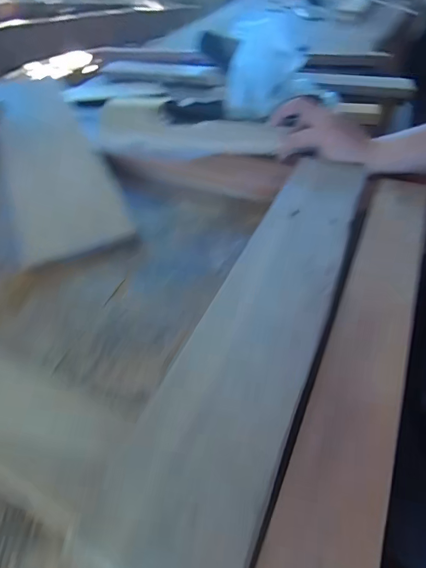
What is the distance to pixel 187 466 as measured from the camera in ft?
0.70

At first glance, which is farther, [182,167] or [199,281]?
[182,167]

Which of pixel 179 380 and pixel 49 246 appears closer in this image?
pixel 179 380

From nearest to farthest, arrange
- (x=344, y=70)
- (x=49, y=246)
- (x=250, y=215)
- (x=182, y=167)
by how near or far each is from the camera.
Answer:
(x=49, y=246) < (x=250, y=215) < (x=182, y=167) < (x=344, y=70)

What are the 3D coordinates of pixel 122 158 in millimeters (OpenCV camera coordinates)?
(-129, -178, 532)

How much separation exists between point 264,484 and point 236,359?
0.277 ft

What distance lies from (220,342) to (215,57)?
79.6cm

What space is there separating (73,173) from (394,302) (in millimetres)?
414

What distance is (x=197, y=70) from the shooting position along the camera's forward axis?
84.3 centimetres

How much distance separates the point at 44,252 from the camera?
41.4cm

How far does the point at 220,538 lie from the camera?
18.2cm

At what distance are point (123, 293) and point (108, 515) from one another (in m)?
0.23

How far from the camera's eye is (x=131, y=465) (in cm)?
20.9

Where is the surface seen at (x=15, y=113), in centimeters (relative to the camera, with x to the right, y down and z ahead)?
(-30.4, -26.1, 57.8)

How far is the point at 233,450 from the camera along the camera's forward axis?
22.5cm

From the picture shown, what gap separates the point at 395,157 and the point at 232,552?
1.568ft

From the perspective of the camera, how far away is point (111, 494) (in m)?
0.19

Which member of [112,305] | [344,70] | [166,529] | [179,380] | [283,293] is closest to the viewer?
[166,529]

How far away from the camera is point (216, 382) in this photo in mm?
255

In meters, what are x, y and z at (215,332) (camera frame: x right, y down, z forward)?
(0.002, 0.038, 0.277)

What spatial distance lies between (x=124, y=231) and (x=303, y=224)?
206 mm

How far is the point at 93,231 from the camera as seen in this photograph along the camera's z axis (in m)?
0.43
